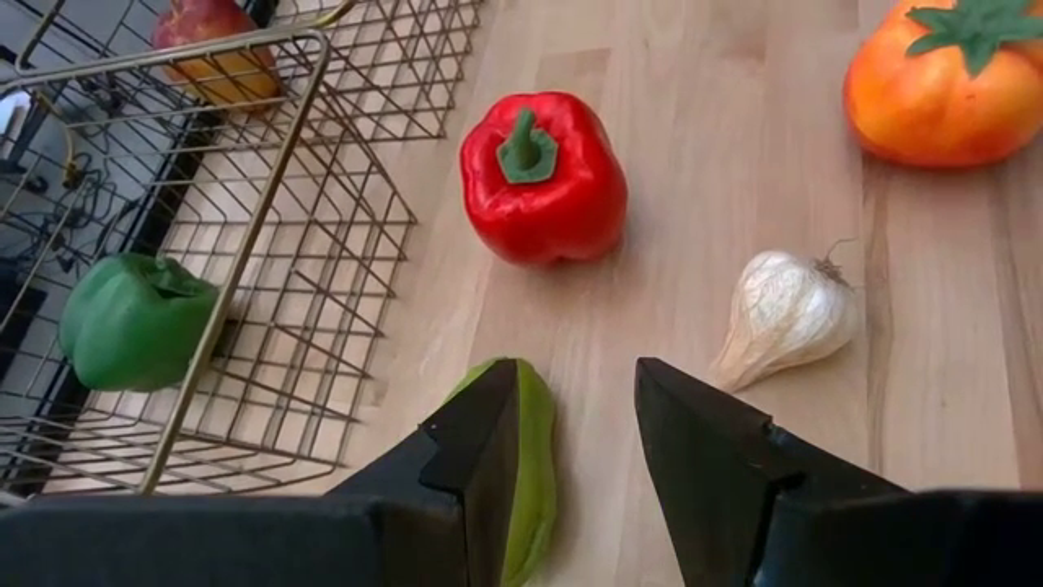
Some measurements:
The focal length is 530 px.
Q1. If the image were rotated 180 degrees, which side of the garlic bulb would the red pepper at (543, 176) be on, left or right?
A1. Right.

Q2. A pointer held at the red pepper at (543, 176) should indicate the garlic bulb. Which way in the image does it aim horizontally, right or left?
A2. Right.

Q3. Cropping in from just one edge, from which edge, top or bottom, would the red pepper at (543, 176) survive longer than the garlic bulb?
A3. Bottom.

